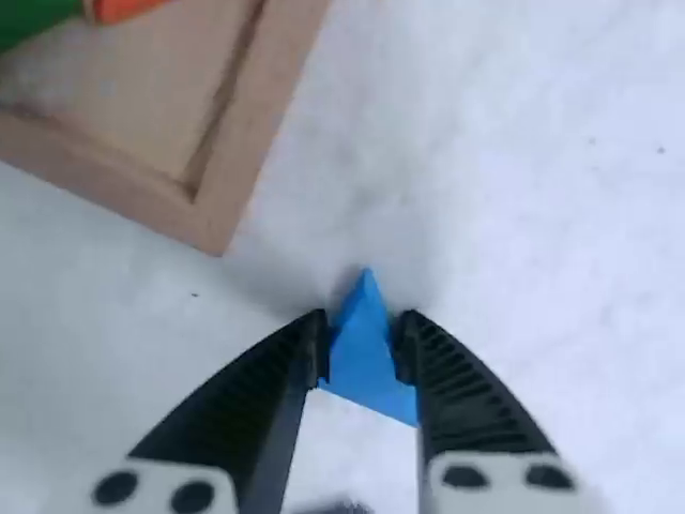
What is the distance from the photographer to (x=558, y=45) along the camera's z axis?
0.292 ft

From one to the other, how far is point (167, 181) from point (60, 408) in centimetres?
8.7

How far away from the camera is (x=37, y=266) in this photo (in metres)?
0.119

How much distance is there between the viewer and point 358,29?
0.294ft

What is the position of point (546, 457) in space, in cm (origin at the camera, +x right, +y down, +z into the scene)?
(3.1, 3.2, 7.8)

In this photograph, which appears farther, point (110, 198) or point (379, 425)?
point (379, 425)

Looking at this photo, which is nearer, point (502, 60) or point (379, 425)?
point (502, 60)

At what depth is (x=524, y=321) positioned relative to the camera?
0.390 feet

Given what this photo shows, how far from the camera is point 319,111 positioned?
97 millimetres

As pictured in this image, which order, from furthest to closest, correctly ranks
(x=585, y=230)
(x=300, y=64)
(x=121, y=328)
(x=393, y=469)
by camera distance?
(x=393, y=469)
(x=121, y=328)
(x=585, y=230)
(x=300, y=64)

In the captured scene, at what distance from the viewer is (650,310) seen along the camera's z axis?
0.115 m

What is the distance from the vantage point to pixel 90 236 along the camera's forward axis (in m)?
0.114

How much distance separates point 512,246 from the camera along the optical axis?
0.109 meters

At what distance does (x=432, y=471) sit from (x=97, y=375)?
0.339ft

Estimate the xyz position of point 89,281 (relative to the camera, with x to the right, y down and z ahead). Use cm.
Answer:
(-6.5, 0.6, 12.0)

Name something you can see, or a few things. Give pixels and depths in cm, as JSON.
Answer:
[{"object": "small blue triangle", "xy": [366, 354], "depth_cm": 11.9}]

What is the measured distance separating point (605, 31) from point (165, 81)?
0.082 meters
